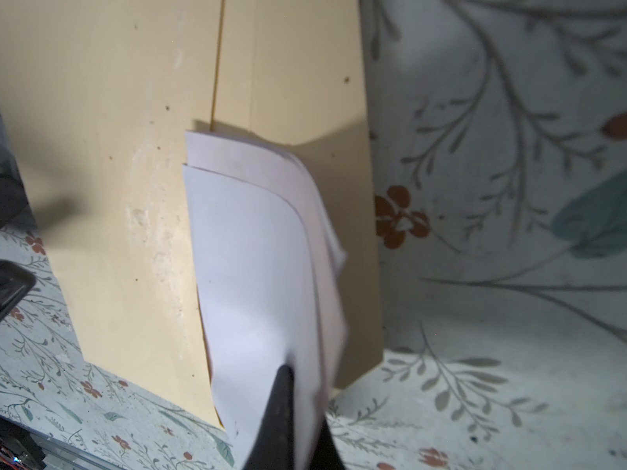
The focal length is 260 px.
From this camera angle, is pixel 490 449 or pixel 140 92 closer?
pixel 140 92

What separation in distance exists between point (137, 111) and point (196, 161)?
0.03 metres

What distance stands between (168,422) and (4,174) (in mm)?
166

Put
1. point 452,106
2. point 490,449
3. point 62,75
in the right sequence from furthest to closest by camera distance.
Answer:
point 490,449
point 62,75
point 452,106

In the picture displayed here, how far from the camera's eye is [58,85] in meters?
0.09

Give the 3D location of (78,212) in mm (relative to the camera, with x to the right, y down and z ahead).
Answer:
(-104, -10, 109)

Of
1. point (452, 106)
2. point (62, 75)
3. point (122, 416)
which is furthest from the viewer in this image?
point (122, 416)

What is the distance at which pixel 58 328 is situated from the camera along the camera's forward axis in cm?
16.5

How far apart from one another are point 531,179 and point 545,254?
0.02 m

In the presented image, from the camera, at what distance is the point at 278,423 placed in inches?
2.65

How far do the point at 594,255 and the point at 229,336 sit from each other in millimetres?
117

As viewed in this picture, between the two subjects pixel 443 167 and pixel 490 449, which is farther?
pixel 490 449

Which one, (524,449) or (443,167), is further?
(524,449)

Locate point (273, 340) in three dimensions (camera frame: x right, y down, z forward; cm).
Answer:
(-1.5, 3.6, 9.5)

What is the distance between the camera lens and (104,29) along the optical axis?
0.07 m

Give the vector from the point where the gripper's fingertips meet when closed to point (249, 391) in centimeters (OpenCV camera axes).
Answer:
(-2.0, 1.5, 1.9)

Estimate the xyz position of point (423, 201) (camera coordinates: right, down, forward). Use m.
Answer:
(0.030, -0.009, 0.074)

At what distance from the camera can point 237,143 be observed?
0.249 feet

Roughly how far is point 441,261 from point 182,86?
0.298 ft

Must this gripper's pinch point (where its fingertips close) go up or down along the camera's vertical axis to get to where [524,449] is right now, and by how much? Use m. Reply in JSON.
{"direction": "down", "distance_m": 0.023}

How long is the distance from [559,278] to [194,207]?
0.359 ft

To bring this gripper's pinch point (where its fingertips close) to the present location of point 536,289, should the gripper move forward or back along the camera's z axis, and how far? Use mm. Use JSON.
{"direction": "back", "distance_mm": 18}

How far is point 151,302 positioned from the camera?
0.12m

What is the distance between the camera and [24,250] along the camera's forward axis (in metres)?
0.14

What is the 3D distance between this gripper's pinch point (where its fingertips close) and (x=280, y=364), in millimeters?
7

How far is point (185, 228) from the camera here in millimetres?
97

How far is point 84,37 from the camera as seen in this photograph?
3.01 inches
